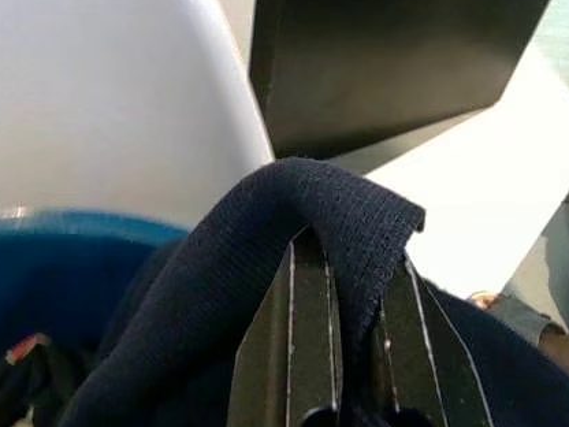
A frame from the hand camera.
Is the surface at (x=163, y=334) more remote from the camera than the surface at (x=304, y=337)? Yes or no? Yes.
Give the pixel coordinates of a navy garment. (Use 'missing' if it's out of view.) (x=324, y=216)
